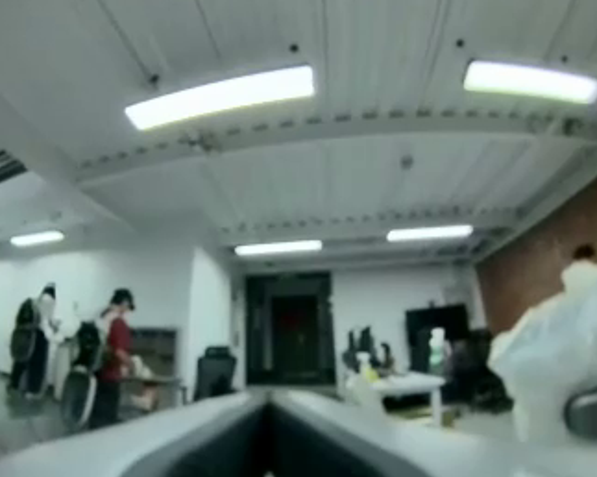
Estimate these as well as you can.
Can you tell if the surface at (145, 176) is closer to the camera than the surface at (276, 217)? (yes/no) yes
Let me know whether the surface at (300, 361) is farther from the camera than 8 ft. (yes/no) yes
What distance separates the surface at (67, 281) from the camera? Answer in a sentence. From the lens, the surface at (67, 281) is about 10.4 ft away.
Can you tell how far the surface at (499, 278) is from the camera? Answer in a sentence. The z-distance from the camera to the surface at (499, 278) is 15.3 ft.
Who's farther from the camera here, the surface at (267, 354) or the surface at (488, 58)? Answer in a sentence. In terms of distance to the camera, between the surface at (267, 354) and the surface at (488, 58) the larger belongs to the surface at (267, 354).
